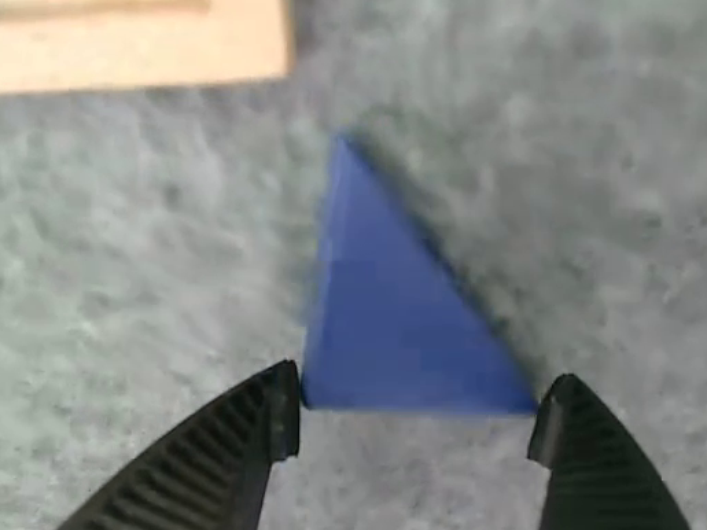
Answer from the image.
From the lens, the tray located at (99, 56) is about 3.5 in away.
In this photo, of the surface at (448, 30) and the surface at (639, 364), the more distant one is the surface at (639, 364).
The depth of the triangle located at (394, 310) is 4.3 in.
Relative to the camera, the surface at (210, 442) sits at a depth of 3.9 in.
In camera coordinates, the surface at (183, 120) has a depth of 4.1 in.
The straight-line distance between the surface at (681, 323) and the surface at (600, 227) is 1.1 in.
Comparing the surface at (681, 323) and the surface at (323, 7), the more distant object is the surface at (681, 323).
